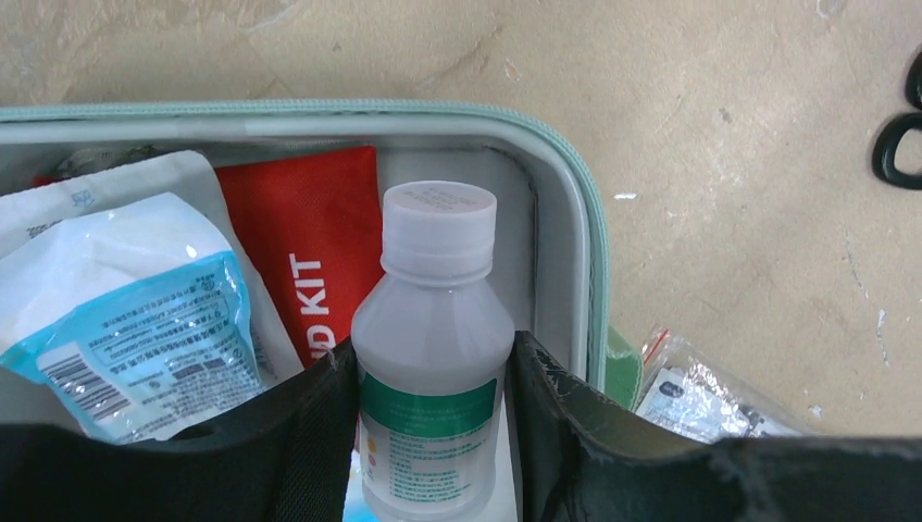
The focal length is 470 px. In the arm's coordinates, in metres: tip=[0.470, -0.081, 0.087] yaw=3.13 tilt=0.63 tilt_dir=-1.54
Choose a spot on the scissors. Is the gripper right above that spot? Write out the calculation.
Scissors: at (885, 162)
Going straight down, the gripper lands at: (443, 344)
Error right in the image ≈ 0.185 m
Error up in the image ≈ 0.059 m
Image right, in the arm's axes = (cos(yaw), sin(yaw)) = (cos(3.13), sin(3.13)) = (-1.000, 0.012)
Image up, in the arm's axes = (-sin(yaw), cos(yaw)) = (-0.012, -1.000)
Move = error right × image right + error up × image up = 0.185 × (-1.000, 0.012) + 0.059 × (-0.012, -1.000) = (-0.186, -0.057) m
Goal = tip + move = (0.470, -0.081) + (-0.186, -0.057) = (0.284, -0.138) m
Length of the move = √((-0.186)² + (-0.057)²) = 0.195 m
Lined up (within 0.02 m)? 0.195 ≥ 0.02, so no
